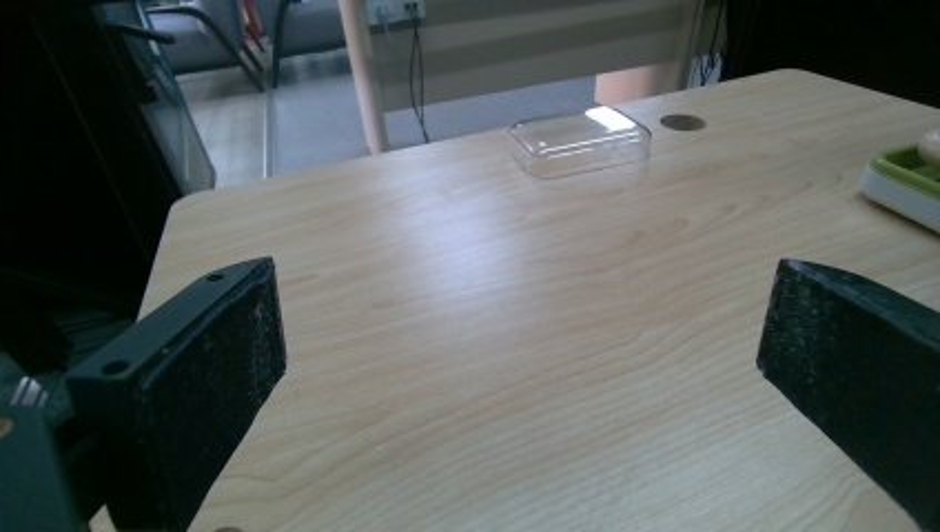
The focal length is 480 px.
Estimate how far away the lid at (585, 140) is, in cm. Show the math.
True size ≈ 13.9 cm
Endpoints: (512, 155), (646, 128)
Apparent size = sqrt((646 - 512)^2 + (155 - 128)^2) = 137 px
Depth = focal length * true size / apparent size = 480 * 13.9 / 137 = 48.7 cm
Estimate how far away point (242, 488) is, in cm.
23.9
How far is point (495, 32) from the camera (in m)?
1.523
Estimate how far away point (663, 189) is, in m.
0.427
